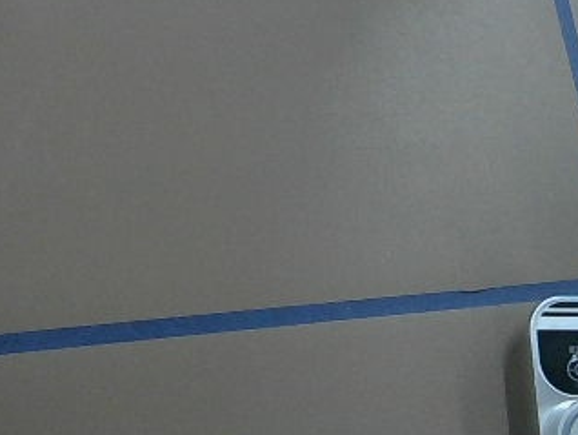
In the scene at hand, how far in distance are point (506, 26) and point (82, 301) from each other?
0.294m

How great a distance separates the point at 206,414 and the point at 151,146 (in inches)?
5.59

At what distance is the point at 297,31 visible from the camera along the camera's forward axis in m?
0.484

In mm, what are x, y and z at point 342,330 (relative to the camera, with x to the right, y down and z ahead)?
(28, 58, 436)

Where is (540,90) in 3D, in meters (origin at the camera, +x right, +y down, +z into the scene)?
(0.149, -0.075, 0.498)

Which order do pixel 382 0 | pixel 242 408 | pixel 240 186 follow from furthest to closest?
1. pixel 382 0
2. pixel 240 186
3. pixel 242 408

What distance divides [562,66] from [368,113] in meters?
0.128

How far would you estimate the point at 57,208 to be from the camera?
1.417 feet

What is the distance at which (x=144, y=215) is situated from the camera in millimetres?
438

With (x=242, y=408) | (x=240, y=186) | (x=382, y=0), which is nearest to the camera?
(x=242, y=408)

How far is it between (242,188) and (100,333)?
0.344ft

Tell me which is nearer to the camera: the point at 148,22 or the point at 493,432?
the point at 493,432

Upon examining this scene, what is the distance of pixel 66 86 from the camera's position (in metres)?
0.452

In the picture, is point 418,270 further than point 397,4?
No

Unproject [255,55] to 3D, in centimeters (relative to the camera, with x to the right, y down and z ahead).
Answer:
(-1.9, -9.1, 47.5)

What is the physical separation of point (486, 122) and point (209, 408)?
0.736 ft

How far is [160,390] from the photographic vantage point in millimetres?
413

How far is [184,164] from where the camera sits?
1.474ft

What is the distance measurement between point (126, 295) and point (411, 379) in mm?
151

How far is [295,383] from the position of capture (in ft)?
1.393

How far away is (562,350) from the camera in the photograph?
433mm

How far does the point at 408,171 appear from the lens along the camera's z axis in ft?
1.539
